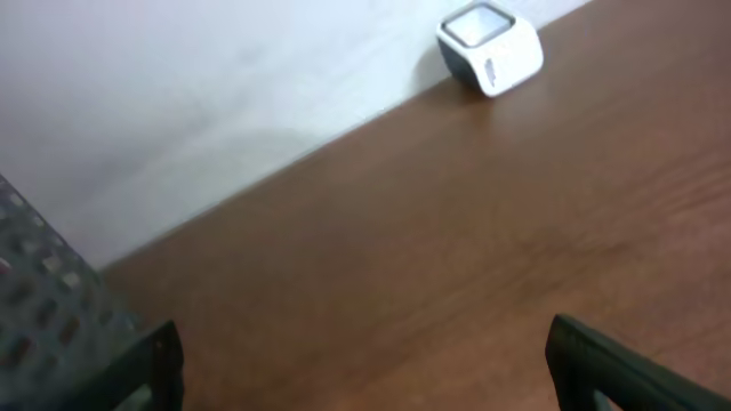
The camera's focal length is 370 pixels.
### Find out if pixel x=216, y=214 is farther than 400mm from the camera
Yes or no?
Yes.

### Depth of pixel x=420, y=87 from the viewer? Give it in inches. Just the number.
23.7

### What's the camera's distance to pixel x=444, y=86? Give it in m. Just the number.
0.580

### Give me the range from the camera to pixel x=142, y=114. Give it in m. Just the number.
0.549

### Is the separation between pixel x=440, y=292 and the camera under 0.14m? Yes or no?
No.

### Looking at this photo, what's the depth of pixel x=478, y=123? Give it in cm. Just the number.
45.2

